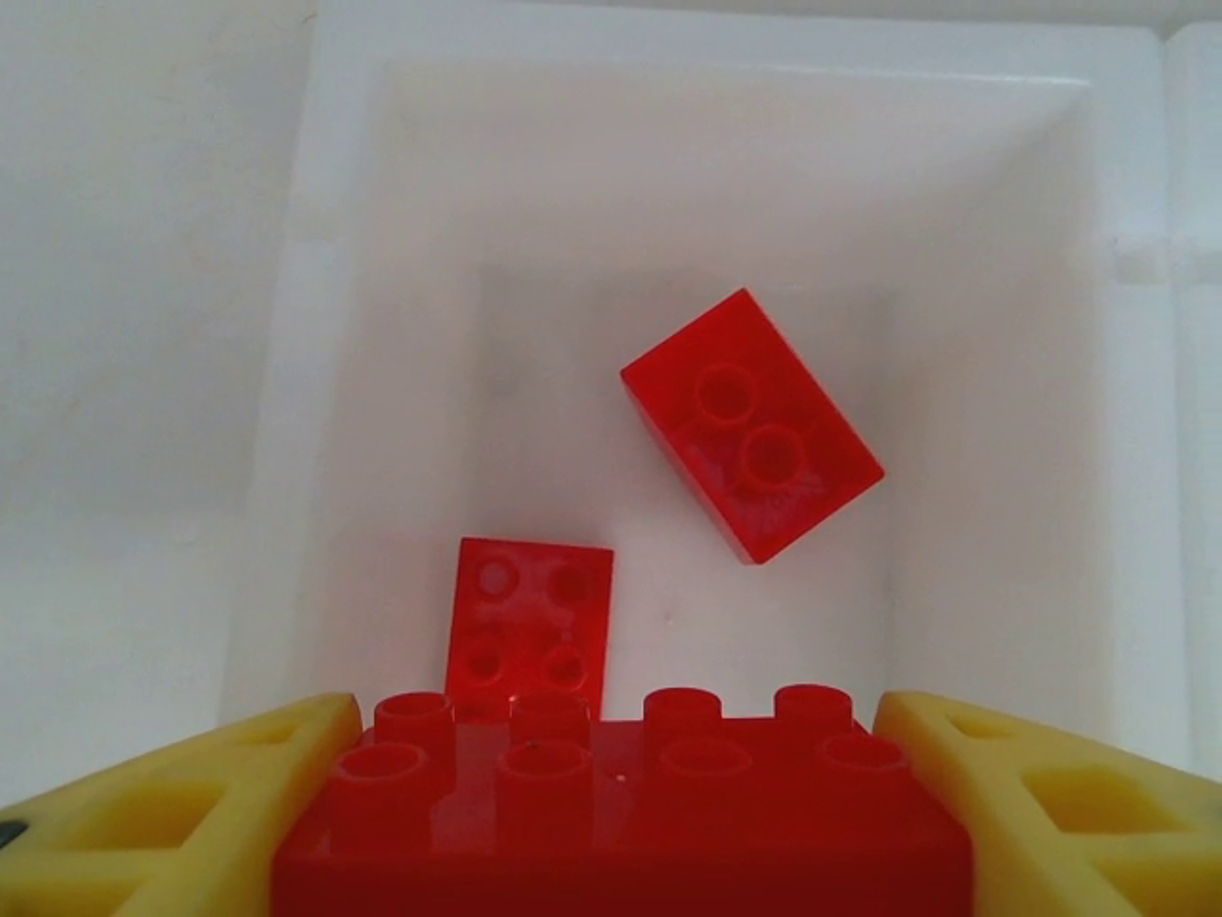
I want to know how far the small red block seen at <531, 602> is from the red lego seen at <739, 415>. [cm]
~5.7 cm
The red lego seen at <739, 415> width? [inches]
~1.3 in
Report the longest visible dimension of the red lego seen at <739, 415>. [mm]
~47 mm
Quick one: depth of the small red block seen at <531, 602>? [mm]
~153 mm
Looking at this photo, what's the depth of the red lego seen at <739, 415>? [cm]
~15.1 cm
